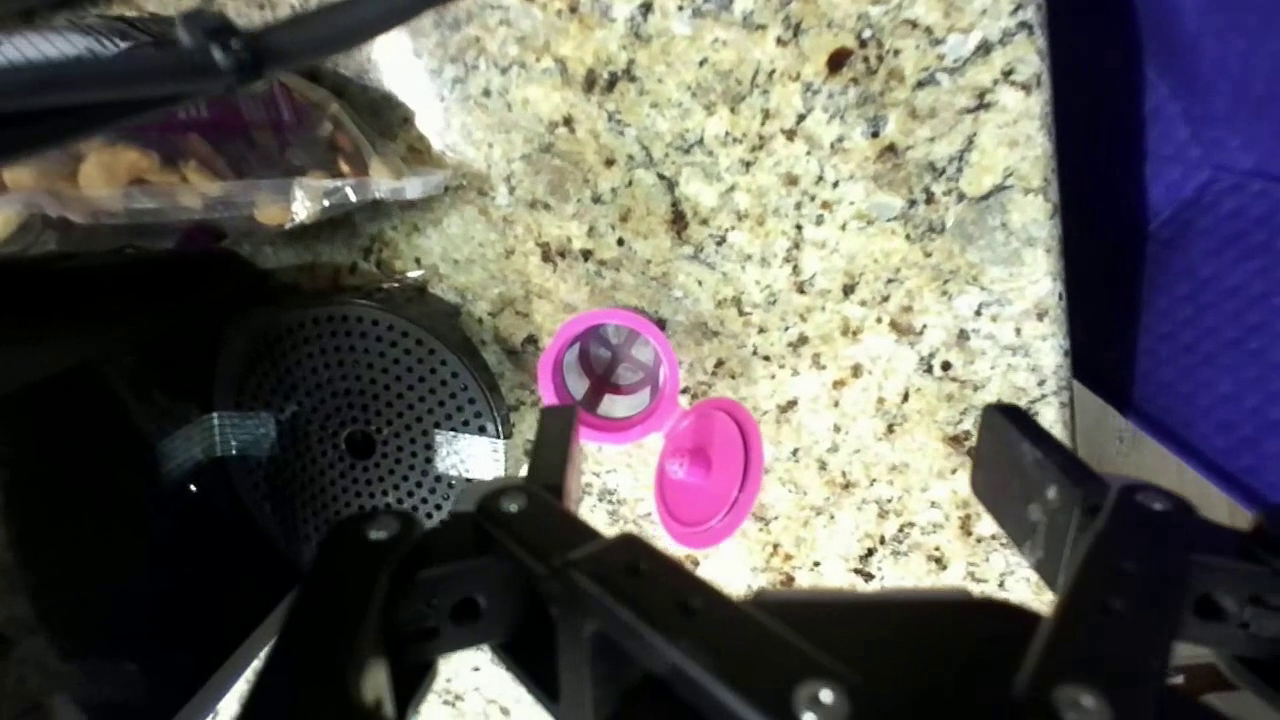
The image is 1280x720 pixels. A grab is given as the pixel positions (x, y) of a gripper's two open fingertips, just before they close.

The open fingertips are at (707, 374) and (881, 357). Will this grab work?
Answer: No

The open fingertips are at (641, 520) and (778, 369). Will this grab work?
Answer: Yes

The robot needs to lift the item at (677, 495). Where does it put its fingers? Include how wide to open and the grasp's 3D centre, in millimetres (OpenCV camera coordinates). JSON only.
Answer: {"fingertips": [[634, 520], [756, 349]], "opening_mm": 79, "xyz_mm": [17, 27, 258]}

